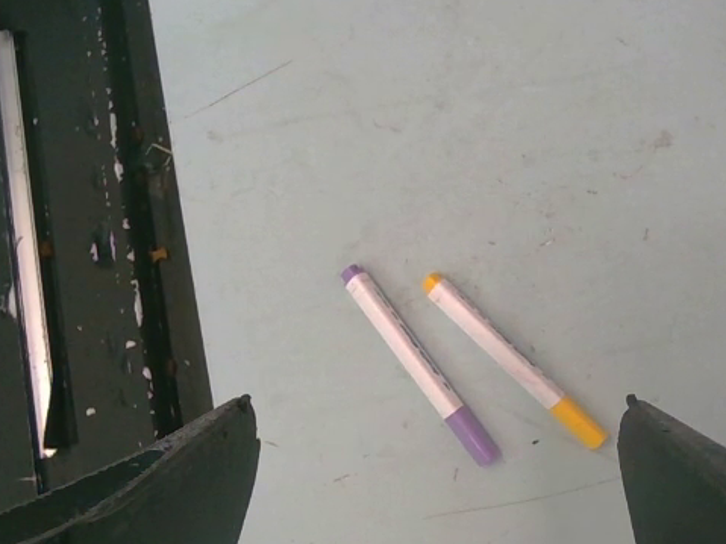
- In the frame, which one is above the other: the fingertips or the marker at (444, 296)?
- the marker at (444, 296)
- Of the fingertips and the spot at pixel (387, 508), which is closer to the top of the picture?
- the fingertips
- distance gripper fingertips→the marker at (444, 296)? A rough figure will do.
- about 19 centimetres
